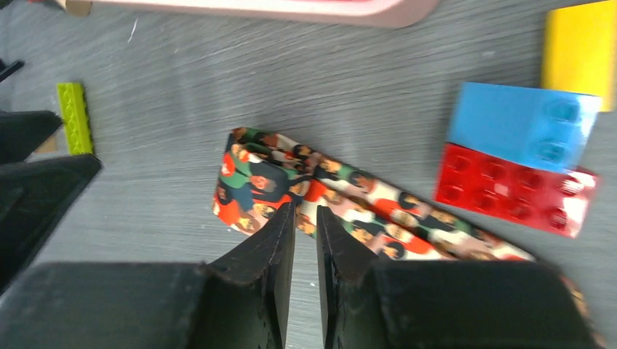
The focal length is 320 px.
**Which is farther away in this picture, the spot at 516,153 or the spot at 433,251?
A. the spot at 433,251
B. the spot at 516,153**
A.

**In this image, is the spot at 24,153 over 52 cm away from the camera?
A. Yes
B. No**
B.

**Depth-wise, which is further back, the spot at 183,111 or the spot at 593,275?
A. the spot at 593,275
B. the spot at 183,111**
B.

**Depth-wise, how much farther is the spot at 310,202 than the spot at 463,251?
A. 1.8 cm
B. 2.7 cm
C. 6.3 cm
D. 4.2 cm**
D.

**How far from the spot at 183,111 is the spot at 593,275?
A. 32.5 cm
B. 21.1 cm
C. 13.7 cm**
A.

